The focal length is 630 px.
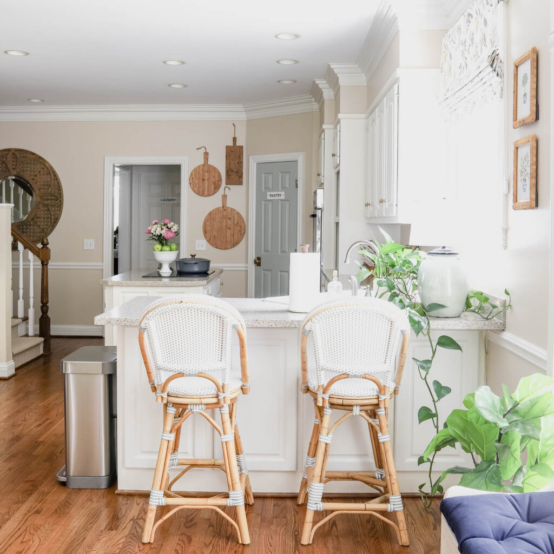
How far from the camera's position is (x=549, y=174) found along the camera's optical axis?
7.11 ft

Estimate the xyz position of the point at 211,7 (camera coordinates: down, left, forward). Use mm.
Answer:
(-1573, 383, 3684)

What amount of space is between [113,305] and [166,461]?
2.61 meters

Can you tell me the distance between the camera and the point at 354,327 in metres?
2.28

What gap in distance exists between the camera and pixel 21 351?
17.8ft

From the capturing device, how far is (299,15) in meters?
3.83

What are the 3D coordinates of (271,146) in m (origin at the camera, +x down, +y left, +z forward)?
(-1.34, 0.05, 6.48)

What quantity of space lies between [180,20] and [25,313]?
12.4 feet

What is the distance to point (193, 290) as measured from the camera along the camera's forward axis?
4.81 m

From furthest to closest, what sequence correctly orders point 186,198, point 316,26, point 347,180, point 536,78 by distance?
point 186,198, point 347,180, point 316,26, point 536,78

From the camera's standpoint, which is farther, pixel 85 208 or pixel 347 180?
pixel 85 208

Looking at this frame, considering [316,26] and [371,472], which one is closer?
[371,472]

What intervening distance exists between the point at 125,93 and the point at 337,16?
2.90 metres

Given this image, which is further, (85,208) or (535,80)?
(85,208)

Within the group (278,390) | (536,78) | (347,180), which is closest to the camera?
(536,78)

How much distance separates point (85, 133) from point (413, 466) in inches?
211

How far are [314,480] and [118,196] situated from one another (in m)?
6.27

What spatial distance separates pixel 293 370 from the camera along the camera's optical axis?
278 centimetres

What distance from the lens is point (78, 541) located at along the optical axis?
2406 millimetres

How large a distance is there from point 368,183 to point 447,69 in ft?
4.84

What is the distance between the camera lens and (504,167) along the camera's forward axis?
261cm

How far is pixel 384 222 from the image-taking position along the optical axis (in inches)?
161

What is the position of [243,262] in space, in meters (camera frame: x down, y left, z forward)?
(-0.15, 0.36, 6.77)
